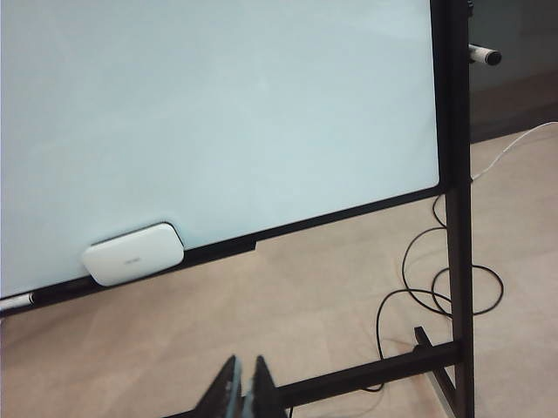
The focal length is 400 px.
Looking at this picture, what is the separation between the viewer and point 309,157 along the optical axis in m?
0.52

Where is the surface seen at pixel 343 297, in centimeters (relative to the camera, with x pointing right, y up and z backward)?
(20.9, -31.3, -138.2)

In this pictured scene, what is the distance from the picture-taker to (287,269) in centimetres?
159.5

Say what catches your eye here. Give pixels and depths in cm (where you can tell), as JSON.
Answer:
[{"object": "marker pen", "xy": [485, 56], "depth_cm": 43.8}, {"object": "looping black cable", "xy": [409, 290]}, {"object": "black upright post", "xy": [453, 175], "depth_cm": 54.9}]

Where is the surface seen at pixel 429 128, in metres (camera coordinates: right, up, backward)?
(0.191, 0.104, -0.522)

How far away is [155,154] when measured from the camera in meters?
0.50

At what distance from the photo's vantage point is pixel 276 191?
0.54 metres

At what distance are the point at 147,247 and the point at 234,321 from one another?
0.95 meters

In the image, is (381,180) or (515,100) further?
(515,100)

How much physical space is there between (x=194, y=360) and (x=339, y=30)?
1.16 metres

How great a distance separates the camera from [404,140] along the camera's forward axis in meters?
0.53

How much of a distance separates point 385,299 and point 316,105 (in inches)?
38.69

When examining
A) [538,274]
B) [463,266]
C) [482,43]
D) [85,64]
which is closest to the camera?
[85,64]

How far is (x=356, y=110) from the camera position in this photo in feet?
1.64

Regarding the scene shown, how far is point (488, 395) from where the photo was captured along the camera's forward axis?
96.6 centimetres

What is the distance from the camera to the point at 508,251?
1.37m

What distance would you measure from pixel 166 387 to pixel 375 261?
2.751ft

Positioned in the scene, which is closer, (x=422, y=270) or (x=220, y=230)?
(x=220, y=230)
